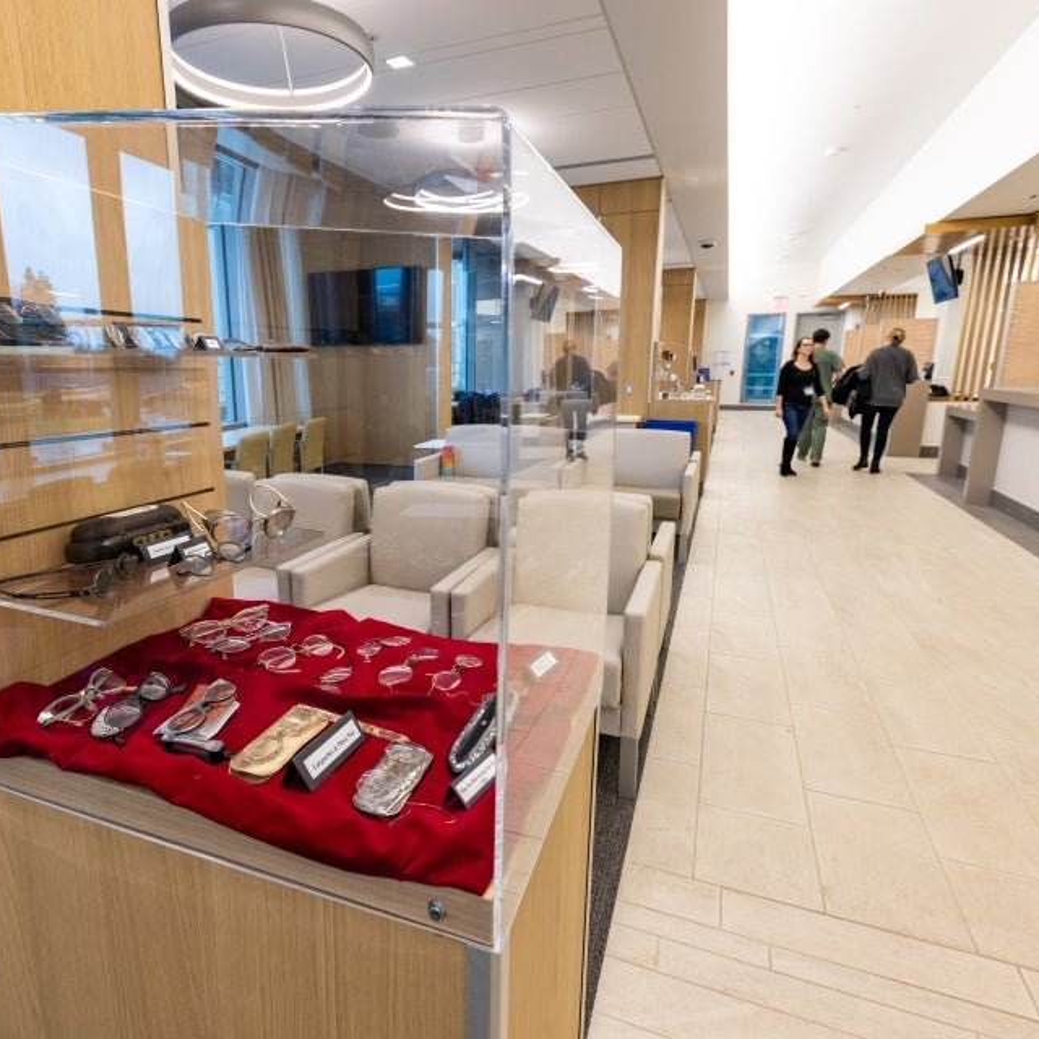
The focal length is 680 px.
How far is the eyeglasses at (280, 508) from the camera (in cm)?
130.3
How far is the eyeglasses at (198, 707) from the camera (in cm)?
95.8
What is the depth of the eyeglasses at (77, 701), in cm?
101.3
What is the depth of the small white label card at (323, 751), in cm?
83.6
